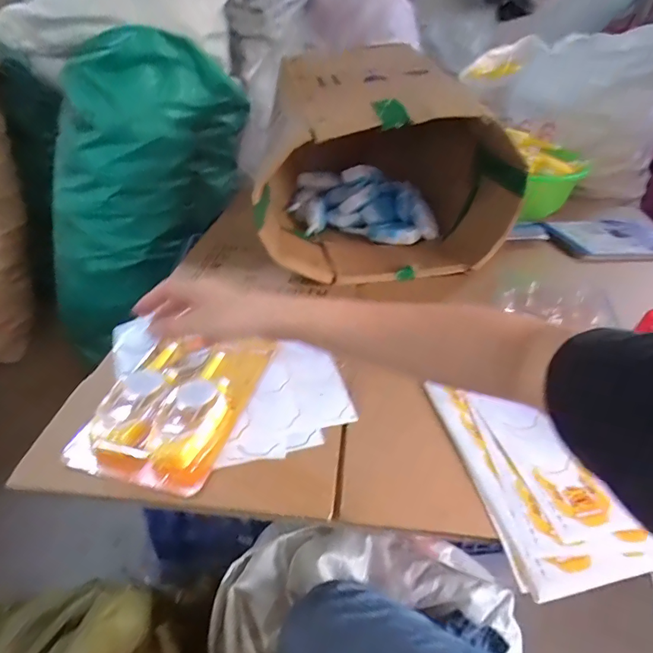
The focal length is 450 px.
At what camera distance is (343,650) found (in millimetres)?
446

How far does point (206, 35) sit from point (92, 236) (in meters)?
0.470

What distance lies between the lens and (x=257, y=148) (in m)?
1.148

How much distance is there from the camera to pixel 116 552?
888 millimetres

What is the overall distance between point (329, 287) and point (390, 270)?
13.4 centimetres

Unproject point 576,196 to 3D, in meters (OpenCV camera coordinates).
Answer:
(0.640, -0.334, 1.144)

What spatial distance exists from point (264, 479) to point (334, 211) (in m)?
0.616

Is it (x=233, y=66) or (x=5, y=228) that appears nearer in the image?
(x=233, y=66)

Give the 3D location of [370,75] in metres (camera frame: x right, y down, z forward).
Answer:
(0.072, -0.408, 0.726)

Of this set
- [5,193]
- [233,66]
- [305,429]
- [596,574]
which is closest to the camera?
[596,574]

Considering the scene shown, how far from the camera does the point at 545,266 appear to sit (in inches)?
35.36

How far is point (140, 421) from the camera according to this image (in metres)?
0.502

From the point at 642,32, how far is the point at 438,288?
118.4cm

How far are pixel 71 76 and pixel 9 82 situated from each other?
2.078ft

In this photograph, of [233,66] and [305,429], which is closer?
[305,429]

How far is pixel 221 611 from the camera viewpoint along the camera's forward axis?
539 millimetres

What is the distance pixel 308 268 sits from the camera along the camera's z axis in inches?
30.08

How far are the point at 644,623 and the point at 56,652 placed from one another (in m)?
0.939

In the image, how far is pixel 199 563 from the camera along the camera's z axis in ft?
2.409

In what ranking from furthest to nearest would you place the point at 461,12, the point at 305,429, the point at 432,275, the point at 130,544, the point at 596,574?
the point at 461,12, the point at 130,544, the point at 432,275, the point at 305,429, the point at 596,574

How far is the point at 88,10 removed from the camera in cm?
80.5

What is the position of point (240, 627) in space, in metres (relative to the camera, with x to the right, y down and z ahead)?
(-0.104, 0.361, 0.536)
